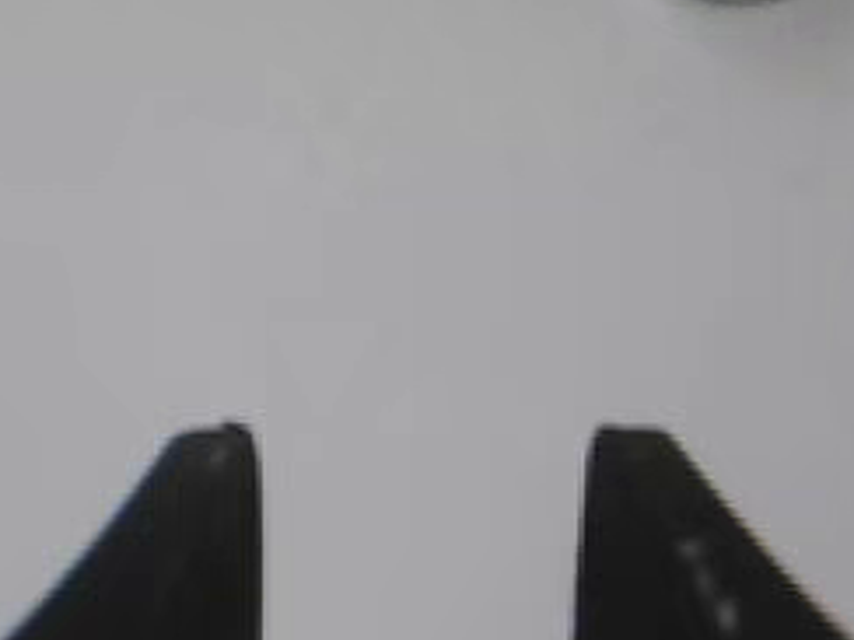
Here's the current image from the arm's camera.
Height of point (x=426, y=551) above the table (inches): 0.0
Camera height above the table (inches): 13.7
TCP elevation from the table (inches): 9.2
